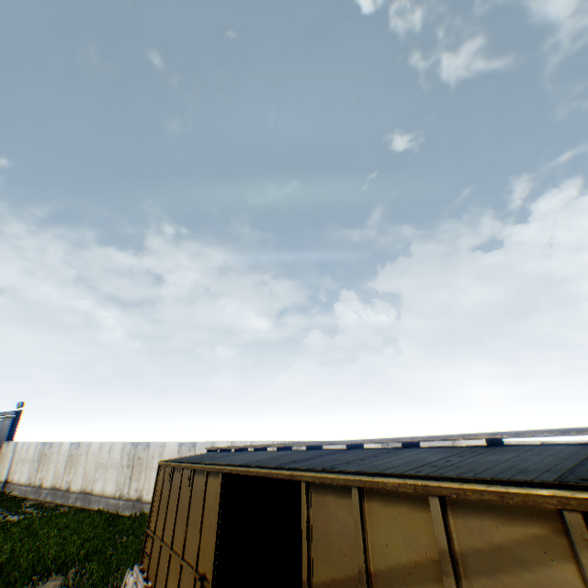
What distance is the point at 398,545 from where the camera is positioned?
246 cm

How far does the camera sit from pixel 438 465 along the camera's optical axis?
2707mm

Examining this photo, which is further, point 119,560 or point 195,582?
point 119,560

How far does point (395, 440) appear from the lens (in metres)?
4.17

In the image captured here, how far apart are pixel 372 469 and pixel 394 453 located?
1.01m

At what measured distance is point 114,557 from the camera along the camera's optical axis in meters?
11.0

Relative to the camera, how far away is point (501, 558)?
190cm

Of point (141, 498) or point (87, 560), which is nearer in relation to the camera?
point (87, 560)

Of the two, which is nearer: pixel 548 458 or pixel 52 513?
pixel 548 458

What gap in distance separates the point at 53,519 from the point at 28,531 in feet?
3.98

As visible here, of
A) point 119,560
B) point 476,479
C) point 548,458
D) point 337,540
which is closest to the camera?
point 476,479

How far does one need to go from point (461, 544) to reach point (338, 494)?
4.25 feet

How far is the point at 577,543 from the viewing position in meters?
1.61

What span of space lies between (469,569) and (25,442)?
110ft

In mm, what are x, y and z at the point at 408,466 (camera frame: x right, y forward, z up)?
(1113, 2861, -1677)

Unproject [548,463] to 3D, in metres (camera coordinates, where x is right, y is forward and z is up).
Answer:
(1.93, 2.22, -1.28)

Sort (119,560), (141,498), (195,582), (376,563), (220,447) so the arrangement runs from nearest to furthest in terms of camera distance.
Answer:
(376,563)
(195,582)
(220,447)
(119,560)
(141,498)

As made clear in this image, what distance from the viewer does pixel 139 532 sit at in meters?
13.0

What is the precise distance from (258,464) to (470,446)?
9.97 ft

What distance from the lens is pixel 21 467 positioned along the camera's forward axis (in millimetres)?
23094

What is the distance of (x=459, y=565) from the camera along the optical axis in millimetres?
2072

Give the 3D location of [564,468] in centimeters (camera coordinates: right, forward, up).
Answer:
(188, 204, -121)

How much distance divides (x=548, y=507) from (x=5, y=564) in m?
16.4
